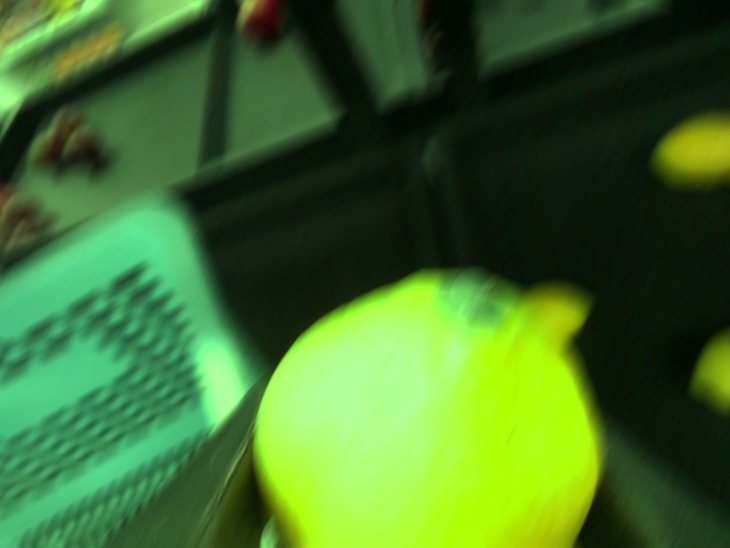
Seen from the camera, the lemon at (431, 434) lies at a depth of 6.2 cm.
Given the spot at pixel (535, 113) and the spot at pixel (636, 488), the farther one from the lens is the spot at pixel (535, 113).
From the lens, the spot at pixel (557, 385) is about 7.0 cm away.
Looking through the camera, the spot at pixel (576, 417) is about 7.0 cm away.
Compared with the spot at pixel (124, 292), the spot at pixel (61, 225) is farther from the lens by 79.0 cm.
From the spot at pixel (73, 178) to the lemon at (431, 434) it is 137.7 cm.
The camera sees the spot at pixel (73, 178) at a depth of 121.1 cm.
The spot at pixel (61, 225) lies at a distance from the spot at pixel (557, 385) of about 124.4 cm.
